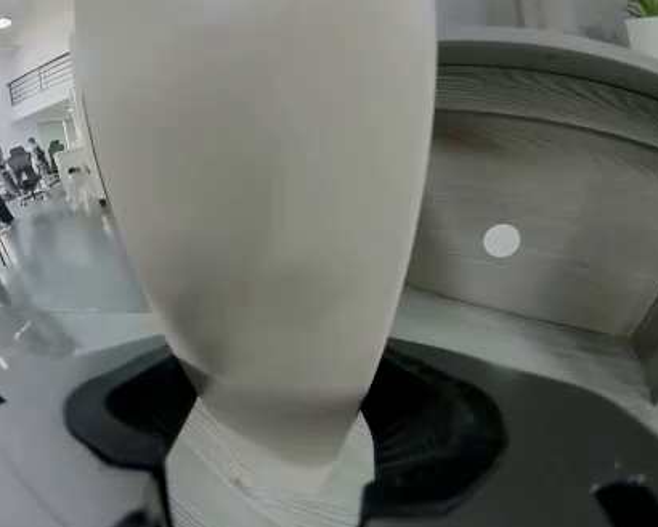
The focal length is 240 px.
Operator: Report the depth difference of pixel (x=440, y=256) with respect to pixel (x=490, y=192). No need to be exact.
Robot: The extra depth of pixel (x=440, y=256) over pixel (x=490, y=192) is 8 centimetres.
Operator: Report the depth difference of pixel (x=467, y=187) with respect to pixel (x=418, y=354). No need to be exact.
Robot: The extra depth of pixel (x=467, y=187) over pixel (x=418, y=354) is 22 centimetres.
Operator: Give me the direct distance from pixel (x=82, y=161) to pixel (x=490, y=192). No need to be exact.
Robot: Pixel (x=82, y=161) and pixel (x=490, y=192) sit about 385 centimetres from each other.
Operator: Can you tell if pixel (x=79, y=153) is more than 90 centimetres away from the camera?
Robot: Yes.
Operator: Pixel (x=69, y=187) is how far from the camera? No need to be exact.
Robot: In camera coordinates, pixel (x=69, y=187) has a depth of 198 centimetres.
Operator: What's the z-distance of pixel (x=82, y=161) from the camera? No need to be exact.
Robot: From the viewpoint of this photo, pixel (x=82, y=161) is 191 centimetres away.
